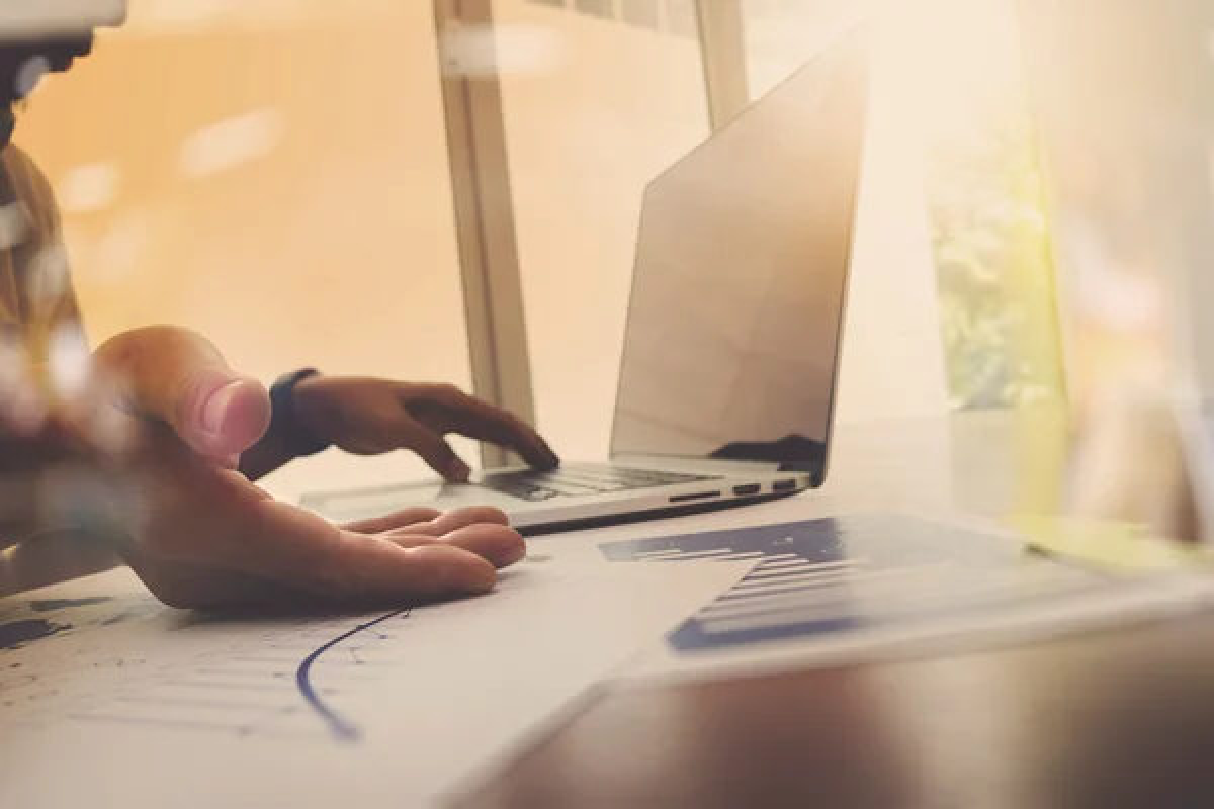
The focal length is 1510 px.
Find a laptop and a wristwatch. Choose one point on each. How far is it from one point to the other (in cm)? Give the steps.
Laptop: pixel (715, 326), depth ≈ 94.9 cm
Wristwatch: pixel (290, 415), depth ≈ 97.9 cm
Offset in the image plane ≈ 27.9 cm
Depth offset = 97.9 − 94.9 = 3.0 cm
Distance = √(offset in the image plane² + depth offset²) = √(27.9² + 3.0²) = 28.1 cm
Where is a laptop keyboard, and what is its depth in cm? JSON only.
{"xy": [581, 482], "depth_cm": 89.0}
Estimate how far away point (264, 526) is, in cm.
59.4
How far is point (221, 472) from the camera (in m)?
0.60
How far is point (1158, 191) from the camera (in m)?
1.34
